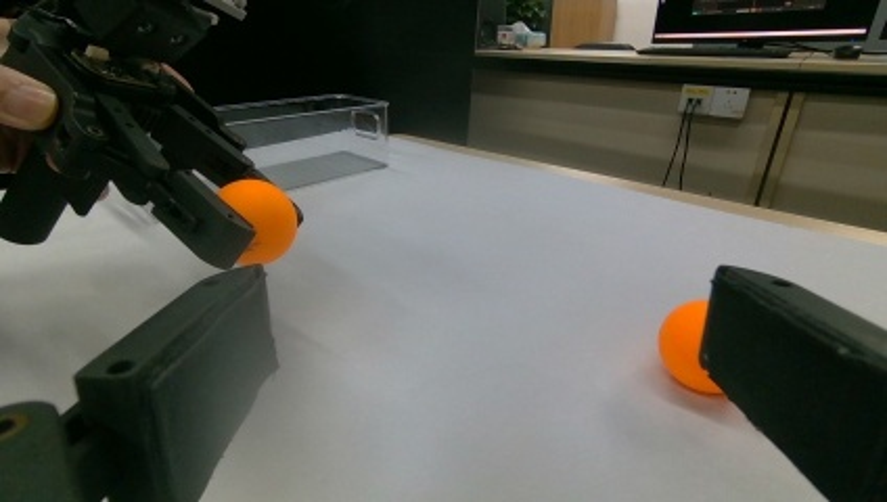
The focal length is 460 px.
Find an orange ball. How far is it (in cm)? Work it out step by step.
Position in the image: (683, 329)
Endpoints: (680, 307), (694, 389)
Apparent size = sqrt((694 - 680)**2 + (389 - 307)**2) = 83 px
Real size ~ 3.5 cm
Distance = focal length * real size / apparent size = 460 * 3.5 / 83 = 19.4 cm
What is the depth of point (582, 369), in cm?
21.4
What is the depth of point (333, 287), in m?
0.28
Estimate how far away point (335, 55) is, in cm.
94.9
